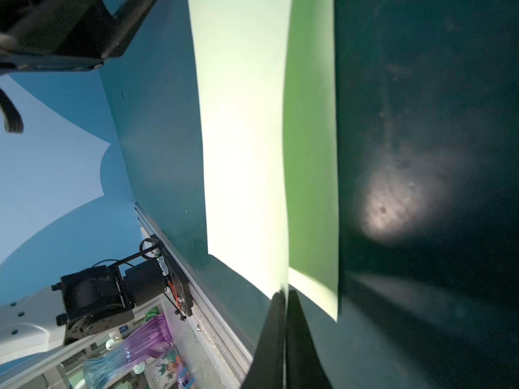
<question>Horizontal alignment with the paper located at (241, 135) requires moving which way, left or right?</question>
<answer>Left.</answer>
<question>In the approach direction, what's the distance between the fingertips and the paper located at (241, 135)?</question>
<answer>~1.9in.</answer>
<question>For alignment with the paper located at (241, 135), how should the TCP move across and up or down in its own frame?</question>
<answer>Left 0.7in / up 2.2in.</answer>
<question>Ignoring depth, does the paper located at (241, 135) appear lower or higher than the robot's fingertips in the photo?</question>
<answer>Higher.</answer>
